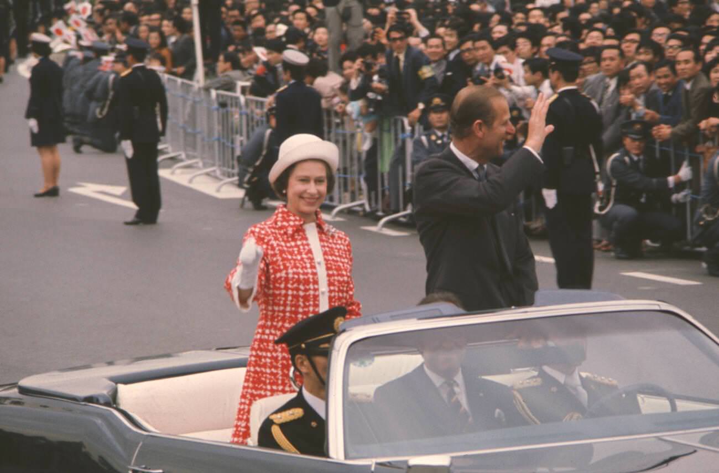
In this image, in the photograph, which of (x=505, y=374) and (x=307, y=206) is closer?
(x=505, y=374)

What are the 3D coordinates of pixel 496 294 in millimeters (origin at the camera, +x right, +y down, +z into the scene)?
(521, 219, 10234)

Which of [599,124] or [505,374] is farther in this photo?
[599,124]

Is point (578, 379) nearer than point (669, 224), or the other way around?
point (578, 379)

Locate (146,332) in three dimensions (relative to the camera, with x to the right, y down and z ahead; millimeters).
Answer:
(-1523, 687, 19203)

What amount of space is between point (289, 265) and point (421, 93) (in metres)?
18.8

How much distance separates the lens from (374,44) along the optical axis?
31.5 m

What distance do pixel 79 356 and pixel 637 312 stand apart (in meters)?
10.1

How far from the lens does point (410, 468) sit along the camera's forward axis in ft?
22.0

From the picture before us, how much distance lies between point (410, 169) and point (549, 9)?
9360mm

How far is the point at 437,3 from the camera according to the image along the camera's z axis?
4278 centimetres

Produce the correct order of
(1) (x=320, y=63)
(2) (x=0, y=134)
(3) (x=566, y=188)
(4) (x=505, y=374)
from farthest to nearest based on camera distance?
(2) (x=0, y=134) > (1) (x=320, y=63) > (3) (x=566, y=188) > (4) (x=505, y=374)

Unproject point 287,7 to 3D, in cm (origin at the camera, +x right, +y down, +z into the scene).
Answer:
(-136, -434, 5094)

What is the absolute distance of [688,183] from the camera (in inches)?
940

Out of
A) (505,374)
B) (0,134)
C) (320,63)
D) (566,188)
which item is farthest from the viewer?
(0,134)

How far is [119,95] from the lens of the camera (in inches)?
1200

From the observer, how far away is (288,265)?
955 cm

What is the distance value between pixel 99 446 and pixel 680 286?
12927mm

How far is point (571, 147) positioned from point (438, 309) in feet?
33.2

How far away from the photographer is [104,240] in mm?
28094

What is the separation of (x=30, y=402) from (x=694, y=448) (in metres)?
3.53

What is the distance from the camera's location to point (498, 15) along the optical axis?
3419cm

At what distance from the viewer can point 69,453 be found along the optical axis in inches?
358
